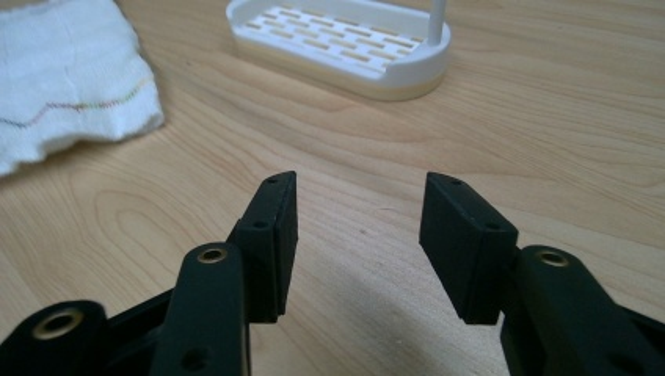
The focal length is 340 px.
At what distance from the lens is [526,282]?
0.206ft

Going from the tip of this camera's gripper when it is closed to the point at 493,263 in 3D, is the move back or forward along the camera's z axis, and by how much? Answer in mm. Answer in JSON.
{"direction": "back", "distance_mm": 41}

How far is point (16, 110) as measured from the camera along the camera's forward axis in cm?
21.5

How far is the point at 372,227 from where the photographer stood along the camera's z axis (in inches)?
5.91

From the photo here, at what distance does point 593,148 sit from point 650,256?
0.06m

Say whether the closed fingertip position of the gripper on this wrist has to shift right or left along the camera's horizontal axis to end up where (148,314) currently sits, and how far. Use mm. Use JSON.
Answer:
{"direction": "left", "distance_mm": 43}

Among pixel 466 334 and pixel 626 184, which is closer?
pixel 466 334

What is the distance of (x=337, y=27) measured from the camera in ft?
0.79

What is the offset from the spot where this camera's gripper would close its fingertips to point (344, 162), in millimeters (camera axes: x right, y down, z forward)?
(-2, -20, 64)

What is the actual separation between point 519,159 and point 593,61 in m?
0.10

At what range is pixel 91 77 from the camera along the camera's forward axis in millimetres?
233

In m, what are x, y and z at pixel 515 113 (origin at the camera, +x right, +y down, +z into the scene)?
(0.101, -0.041, 0.187)

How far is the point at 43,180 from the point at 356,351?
19.3cm

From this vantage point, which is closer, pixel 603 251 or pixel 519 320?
pixel 519 320

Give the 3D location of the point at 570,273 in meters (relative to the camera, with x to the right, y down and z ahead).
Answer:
(0.044, 0.016, 0.062)

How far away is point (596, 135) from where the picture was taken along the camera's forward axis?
0.17m

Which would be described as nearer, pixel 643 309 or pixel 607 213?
pixel 643 309

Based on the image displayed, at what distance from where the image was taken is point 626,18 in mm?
238

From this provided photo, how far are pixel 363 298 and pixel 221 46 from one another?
0.23m

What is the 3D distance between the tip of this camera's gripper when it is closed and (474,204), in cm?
4.1

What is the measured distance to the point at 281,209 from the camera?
0.269 feet

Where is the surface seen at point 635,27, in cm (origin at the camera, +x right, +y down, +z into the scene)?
(20.5, -10.8, 22.9)

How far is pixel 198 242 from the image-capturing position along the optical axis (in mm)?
154

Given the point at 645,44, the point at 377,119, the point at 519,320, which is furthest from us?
the point at 645,44

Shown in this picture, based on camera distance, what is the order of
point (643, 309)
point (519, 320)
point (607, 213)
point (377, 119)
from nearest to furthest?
1. point (519, 320)
2. point (643, 309)
3. point (607, 213)
4. point (377, 119)

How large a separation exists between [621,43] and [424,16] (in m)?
0.13

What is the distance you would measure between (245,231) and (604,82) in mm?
228
